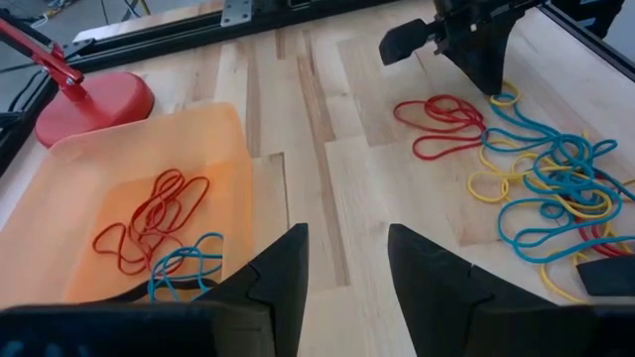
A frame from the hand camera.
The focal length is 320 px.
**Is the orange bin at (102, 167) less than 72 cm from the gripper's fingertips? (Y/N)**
Y

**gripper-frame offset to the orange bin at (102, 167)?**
left: 24.0 cm, down: 4.5 cm, forward: 22.2 cm

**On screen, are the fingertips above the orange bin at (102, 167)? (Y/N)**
N

